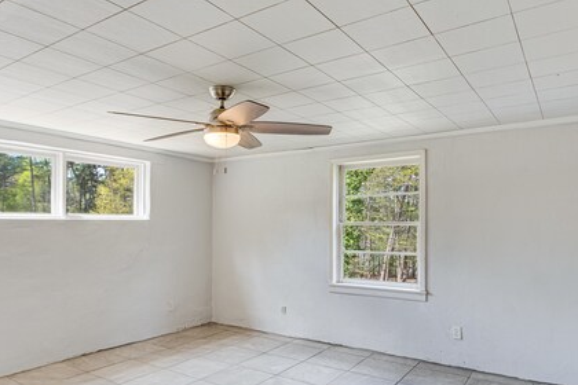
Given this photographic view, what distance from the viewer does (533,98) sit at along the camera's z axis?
328cm

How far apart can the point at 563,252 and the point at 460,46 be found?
2.48 meters

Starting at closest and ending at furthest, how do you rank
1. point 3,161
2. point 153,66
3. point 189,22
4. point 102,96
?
1. point 189,22
2. point 153,66
3. point 102,96
4. point 3,161

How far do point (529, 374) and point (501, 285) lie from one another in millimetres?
830

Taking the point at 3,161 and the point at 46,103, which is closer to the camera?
the point at 46,103

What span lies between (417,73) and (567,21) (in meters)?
0.85

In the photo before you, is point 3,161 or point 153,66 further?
point 3,161

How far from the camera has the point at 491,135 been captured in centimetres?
420

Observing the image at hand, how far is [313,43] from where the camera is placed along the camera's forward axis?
7.52 feet

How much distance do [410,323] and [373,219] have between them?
123cm

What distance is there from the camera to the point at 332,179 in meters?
5.13

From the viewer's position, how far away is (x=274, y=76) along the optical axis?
277cm

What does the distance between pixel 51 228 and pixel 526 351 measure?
477 centimetres

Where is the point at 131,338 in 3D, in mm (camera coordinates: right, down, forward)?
(-1892, 1763, 4973)

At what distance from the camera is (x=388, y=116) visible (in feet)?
12.4

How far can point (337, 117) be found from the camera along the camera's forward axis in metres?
3.80

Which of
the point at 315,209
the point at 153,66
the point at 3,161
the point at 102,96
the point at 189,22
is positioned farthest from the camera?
the point at 315,209

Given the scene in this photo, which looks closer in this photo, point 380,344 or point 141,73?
point 141,73

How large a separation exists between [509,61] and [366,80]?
0.84m

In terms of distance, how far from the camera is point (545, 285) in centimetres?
384

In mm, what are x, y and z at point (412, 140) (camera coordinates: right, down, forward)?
(1320, -545, 4626)

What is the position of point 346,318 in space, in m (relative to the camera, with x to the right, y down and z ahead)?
(0.66, 1.48, 4.90)

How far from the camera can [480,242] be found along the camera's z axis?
417 centimetres
